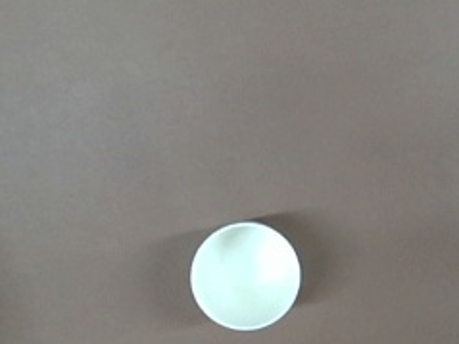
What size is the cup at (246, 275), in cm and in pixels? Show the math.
Real span ≈ 7.9 cm
Edges: (191, 275), (300, 275)
Span in pixels = 300 − 191 = 109 px
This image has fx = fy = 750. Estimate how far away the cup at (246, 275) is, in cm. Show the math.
Distance = focal length × real span ÷ span in pixels = 750 × 7.9 ÷ 109 = 54.4 cm
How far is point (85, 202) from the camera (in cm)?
60.7
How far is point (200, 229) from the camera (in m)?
0.607
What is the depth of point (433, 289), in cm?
60.6
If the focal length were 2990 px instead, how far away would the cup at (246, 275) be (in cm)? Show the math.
Distance = focal length × real span ÷ span in pixels = 2990 × 7.9 ÷ 109 = 216.7 cm
